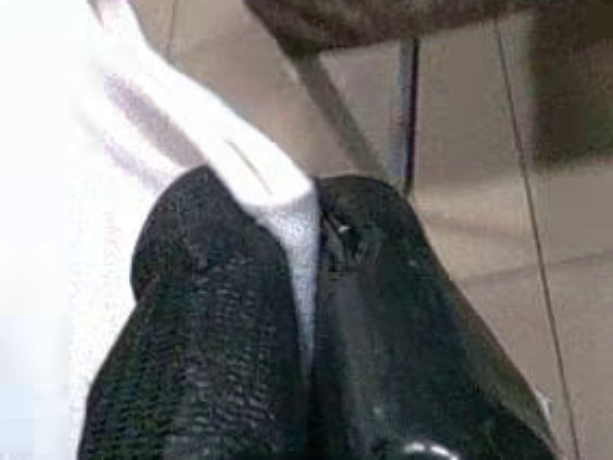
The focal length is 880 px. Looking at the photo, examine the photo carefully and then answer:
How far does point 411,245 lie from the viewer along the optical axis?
0.078 meters

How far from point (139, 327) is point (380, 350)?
0.062ft

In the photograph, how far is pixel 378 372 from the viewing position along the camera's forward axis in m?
0.064

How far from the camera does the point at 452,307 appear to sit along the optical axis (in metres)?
0.072

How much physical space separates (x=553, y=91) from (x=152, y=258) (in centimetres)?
108.2

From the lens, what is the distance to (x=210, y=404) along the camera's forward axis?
0.061 m

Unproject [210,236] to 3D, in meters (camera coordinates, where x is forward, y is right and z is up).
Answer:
(0.075, -0.008, -0.001)

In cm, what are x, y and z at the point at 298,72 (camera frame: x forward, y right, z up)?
(90.6, -0.9, 16.3)

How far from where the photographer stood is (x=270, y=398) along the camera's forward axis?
0.207 feet

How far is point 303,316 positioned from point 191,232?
12 millimetres

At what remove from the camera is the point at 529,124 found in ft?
3.564

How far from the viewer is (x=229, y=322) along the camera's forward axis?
0.067m

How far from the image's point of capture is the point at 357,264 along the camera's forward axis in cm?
7.4

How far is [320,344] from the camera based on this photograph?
0.071 meters

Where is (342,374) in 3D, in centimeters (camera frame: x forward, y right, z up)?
(6.5, 0.2, -1.0)
